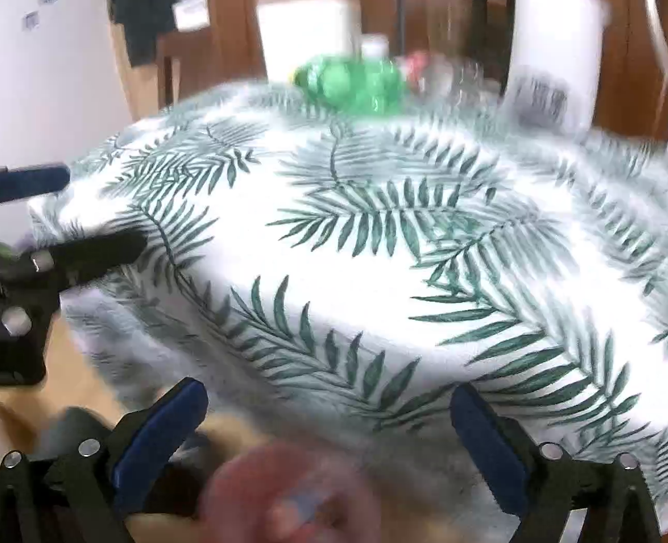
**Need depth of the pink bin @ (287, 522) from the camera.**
~529 millimetres

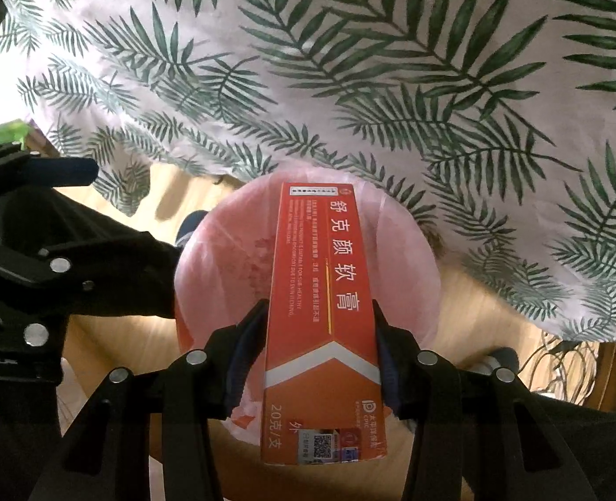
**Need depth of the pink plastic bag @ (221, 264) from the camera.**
~337 millimetres

